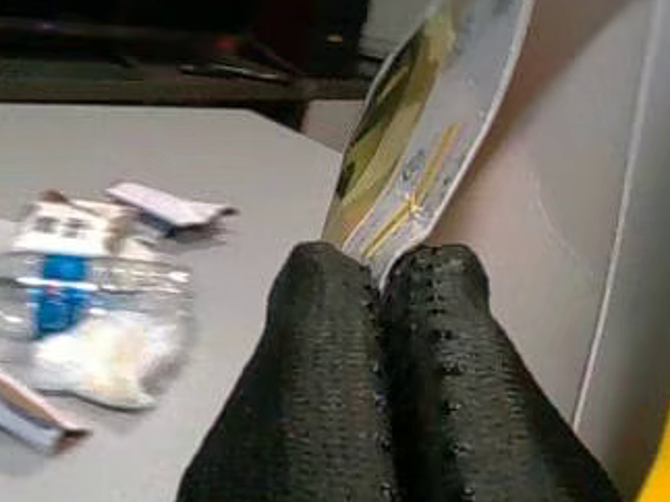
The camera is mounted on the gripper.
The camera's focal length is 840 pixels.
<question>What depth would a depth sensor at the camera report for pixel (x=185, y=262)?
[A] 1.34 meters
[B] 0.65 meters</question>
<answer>B</answer>
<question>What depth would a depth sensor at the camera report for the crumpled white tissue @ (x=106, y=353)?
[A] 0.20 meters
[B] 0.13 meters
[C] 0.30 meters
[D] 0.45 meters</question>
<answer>D</answer>
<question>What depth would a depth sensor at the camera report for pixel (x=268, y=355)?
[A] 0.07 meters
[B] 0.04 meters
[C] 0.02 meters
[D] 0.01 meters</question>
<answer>A</answer>
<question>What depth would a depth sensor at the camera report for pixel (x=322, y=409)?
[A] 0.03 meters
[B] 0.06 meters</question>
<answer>B</answer>
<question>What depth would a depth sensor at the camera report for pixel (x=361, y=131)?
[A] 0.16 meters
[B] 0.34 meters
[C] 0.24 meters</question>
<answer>A</answer>
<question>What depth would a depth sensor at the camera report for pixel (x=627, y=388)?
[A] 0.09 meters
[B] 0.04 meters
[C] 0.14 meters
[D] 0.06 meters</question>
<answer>A</answer>
